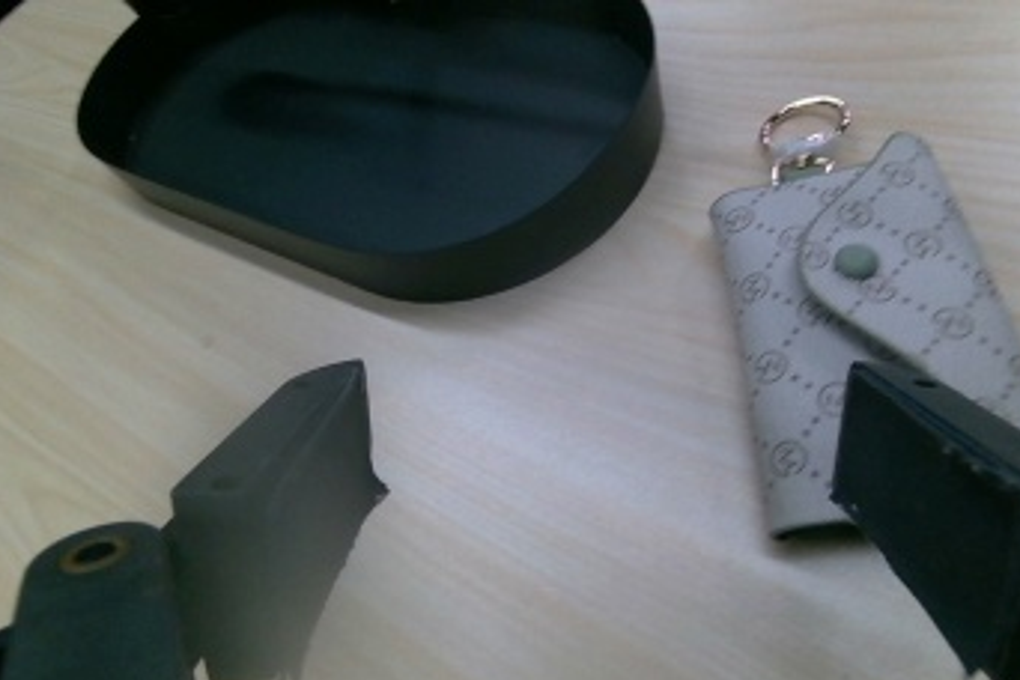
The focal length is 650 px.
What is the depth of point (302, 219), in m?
0.267
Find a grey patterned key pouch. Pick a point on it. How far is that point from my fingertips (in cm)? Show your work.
Where the fingertips would meet: pixel (595, 407), depth ≈ 11.2 cm
Grey patterned key pouch: pixel (854, 266), depth ≈ 15.9 cm
Ahead = object depth - fingertip depth = 15.9 - 11.2 = 4.7 cm
Right of the fingertips ≈ 6.8 cm
Down from the fingertips ≈ -3.1 cm
Straight-line distance = √(ahead² + right² + down²) = √(4.7² + 6.8² + (-3.1)²) = 8.8 cm
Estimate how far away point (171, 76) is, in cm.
35.0
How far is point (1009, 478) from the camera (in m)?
0.066
